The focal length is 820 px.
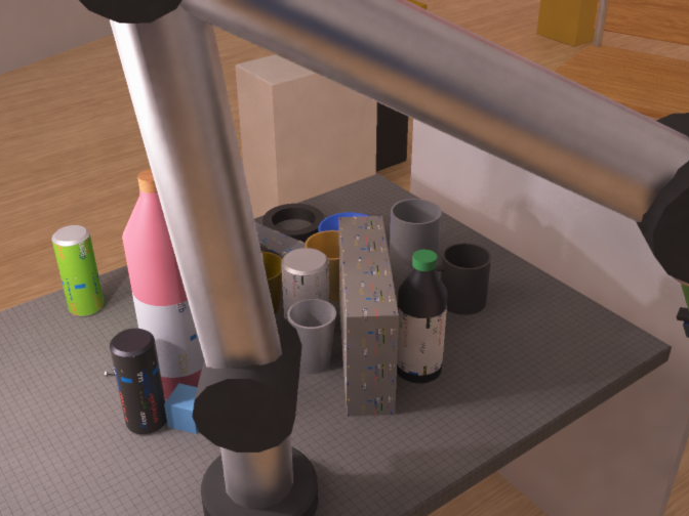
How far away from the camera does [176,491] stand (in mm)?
952

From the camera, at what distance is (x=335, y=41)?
0.589 meters

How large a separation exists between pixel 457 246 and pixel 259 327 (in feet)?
1.781

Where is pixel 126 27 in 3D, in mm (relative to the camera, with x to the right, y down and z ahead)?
(-160, -170, 603)

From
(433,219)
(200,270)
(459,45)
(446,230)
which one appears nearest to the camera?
(459,45)

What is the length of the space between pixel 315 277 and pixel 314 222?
11.93 inches

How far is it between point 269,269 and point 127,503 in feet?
1.393

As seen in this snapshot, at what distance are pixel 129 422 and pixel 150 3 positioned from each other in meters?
0.601

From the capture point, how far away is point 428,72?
0.596 metres

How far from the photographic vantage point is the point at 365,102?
248.8cm

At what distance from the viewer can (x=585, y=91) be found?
0.628 meters

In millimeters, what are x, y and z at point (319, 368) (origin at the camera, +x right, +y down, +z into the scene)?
(-34, 149, 1116)

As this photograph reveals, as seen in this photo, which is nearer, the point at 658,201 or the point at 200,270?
the point at 658,201

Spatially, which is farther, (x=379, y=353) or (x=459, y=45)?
(x=379, y=353)

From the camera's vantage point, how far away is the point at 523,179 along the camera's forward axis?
4.692 ft

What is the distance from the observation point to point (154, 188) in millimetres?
937

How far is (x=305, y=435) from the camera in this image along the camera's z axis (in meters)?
1.026
